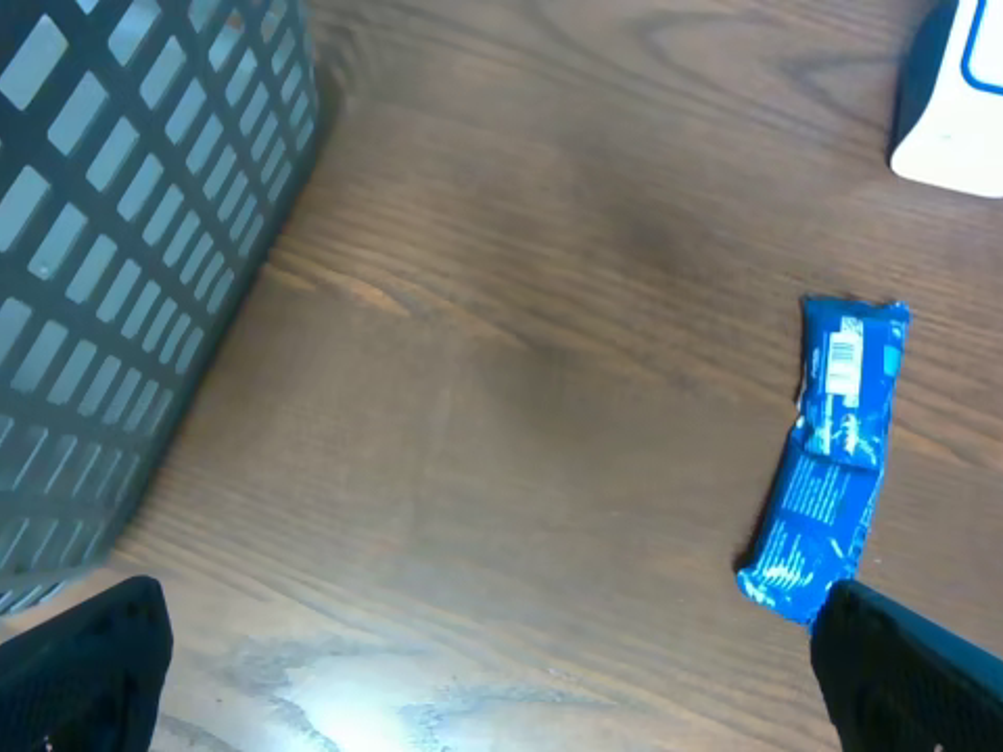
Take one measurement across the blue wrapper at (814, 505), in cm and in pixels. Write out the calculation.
Physical span ≈ 18.8 cm
Edge pixels: (787, 617), (864, 304)
Apparent span = sqrt((864 - 787)^2 + (617 - 304)^2) = 322 px
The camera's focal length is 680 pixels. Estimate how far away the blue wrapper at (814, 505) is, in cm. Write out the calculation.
Distance from the camera = focal length * physical span / apparent span = 680 * 18.8 / 322 = 39.7 cm
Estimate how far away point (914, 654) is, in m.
0.07
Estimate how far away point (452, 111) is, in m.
0.46
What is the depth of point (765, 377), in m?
0.41
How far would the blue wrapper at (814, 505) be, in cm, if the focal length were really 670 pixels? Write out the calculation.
Distance from the camera = focal length * physical span / apparent span = 670 * 18.8 / 322 = 39.1 cm
